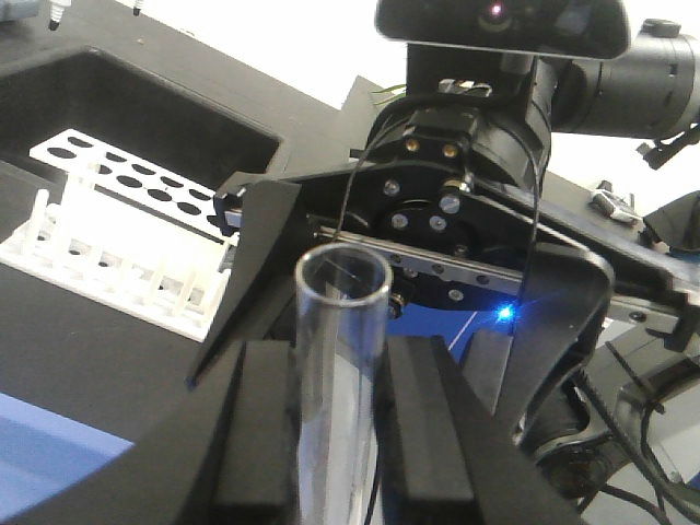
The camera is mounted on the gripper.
- camera range to point 91,284: 484 mm
- point 256,477 depth value: 76 mm
- estimated 3D distance, point 537,372 to the white rack at 119,224: 415 mm
- d(point 628,120, point 136,420): 380 mm
- estimated depth of the white rack at 119,224: 473 mm
- far object point 136,420 vs point 339,415: point 136,420
- more remote of point 435,220 and point 537,372: point 435,220
- lens-to-point 628,120 distance: 303 mm
